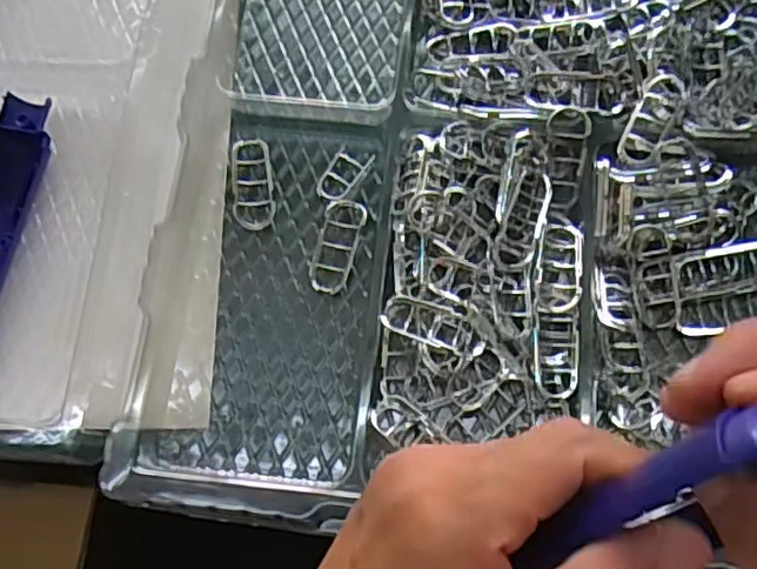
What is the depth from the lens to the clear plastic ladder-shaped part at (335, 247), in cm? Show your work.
Edge pixels: (350, 199), (320, 292)
True size parallel to the image plane ~ 5.2 cm
Size in the image = sqrt((350 - 320)**2 + (292 - 199)**2) = 98 px
Focal length ~ 710 px
Depth = focal length * true size / size in the image = 710 * 5.2 / 98 = 37.7 cm
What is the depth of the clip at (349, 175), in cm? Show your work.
Edge pixels: (317, 195), (375, 154)
True size parallel to the image plane ~ 3.9 cm
Size in the image = sqrt((375 - 317)**2 + (195 - 154)**2) = 71 px
Depth = focal length * true size / size in the image = 710 * 3.9 / 71 = 39.0 cm
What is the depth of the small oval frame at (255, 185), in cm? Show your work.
Edge pixels: (250, 139), (255, 231)
True size parallel to the image plane ~ 5.1 cm
Size in the image = sqrt((255 - 250)**2 + (231 - 139)**2) = 92 px
Depth = focal length * true size / size in the image = 710 * 5.1 / 92 = 39.4 cm
